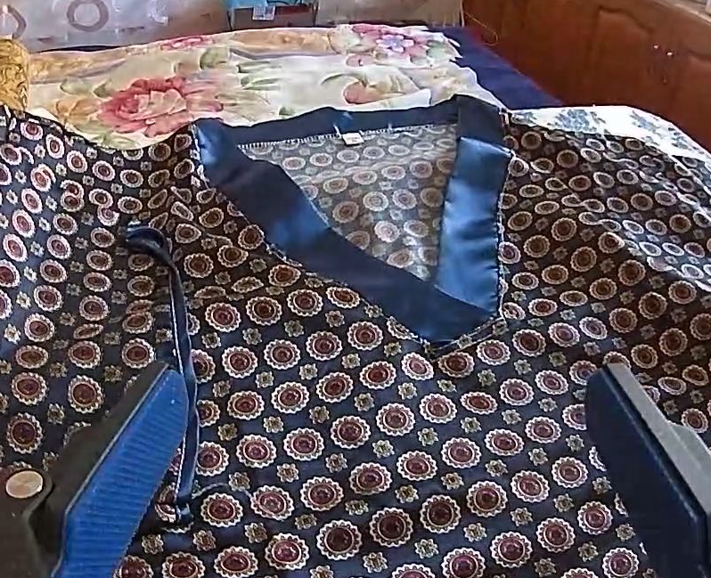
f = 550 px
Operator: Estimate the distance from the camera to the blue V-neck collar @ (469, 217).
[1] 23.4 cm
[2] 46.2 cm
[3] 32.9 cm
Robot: 3
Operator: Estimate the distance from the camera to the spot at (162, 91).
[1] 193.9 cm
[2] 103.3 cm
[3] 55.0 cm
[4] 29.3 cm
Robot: 2
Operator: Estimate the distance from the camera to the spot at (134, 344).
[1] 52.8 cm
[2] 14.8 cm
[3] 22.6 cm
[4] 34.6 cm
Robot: 3
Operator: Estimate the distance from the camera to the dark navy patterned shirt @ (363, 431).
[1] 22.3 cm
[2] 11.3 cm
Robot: 1
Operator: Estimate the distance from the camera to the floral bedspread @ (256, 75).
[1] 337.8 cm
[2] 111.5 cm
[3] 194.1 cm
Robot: 2
